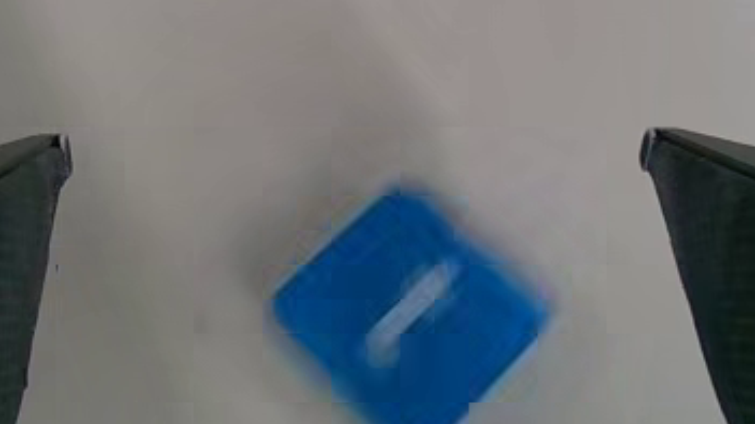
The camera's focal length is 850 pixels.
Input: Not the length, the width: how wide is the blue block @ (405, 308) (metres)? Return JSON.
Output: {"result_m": 0.031}
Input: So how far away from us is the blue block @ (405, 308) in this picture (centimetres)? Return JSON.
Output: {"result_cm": 12.4}
